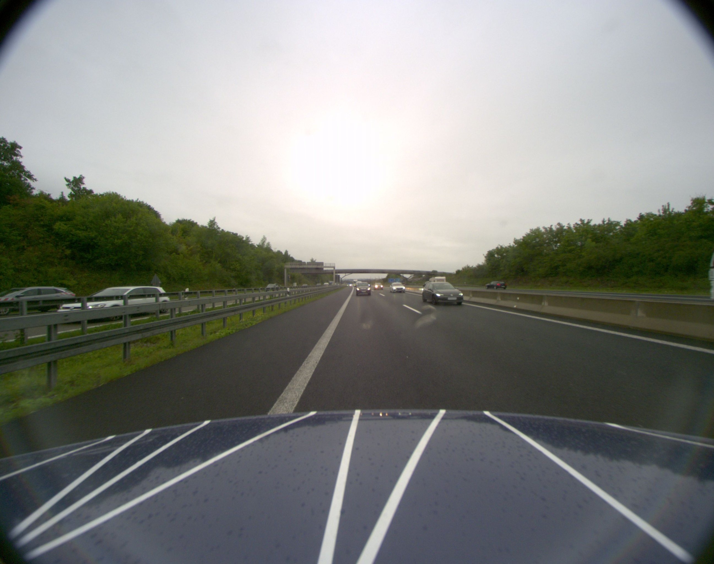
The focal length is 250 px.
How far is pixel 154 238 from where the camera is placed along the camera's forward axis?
3156cm

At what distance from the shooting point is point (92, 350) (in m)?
4.45

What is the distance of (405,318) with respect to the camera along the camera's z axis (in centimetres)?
1119

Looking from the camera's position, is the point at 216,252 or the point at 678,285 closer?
the point at 678,285

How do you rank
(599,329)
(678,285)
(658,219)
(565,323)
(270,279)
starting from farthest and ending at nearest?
(270,279), (658,219), (678,285), (565,323), (599,329)

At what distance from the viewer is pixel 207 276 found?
44.9 meters

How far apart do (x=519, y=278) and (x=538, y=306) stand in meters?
45.6

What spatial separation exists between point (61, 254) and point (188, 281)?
13146 mm

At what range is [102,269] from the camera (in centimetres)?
2898

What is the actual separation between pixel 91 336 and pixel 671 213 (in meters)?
57.9

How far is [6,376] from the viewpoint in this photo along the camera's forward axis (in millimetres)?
3329

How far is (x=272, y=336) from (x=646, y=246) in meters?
42.3

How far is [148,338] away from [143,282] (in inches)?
1337

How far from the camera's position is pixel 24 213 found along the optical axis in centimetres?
2571

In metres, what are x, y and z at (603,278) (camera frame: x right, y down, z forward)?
(31.69, -0.83, 32.37)

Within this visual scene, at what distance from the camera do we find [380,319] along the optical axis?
11037mm

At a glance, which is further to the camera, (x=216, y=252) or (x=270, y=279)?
(x=270, y=279)

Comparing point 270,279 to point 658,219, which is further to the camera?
point 270,279

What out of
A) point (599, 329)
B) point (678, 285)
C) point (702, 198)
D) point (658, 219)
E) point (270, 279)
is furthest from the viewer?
point (270, 279)

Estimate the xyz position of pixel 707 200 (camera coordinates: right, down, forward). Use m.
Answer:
(35.19, -8.46, 25.25)

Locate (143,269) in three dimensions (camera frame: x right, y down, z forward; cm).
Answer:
(-2915, -211, 3405)

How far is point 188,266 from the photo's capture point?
125 feet

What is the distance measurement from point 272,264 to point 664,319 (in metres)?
75.2
